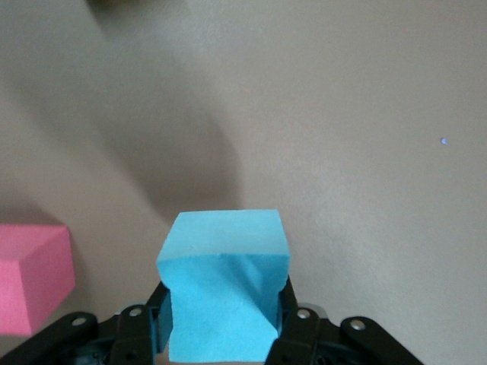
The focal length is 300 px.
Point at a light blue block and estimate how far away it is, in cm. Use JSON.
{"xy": [224, 258], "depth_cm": 13.0}
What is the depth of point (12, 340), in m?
0.281
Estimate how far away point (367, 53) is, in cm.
22.3
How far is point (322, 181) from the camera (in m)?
0.249
